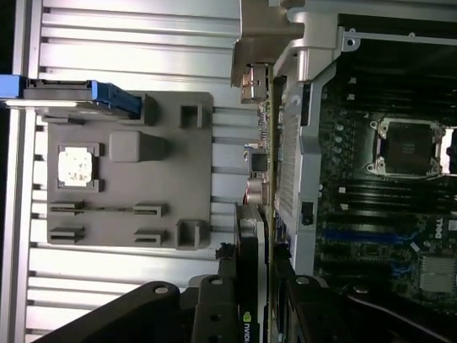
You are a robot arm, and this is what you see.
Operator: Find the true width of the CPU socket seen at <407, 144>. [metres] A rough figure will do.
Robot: 0.08 metres
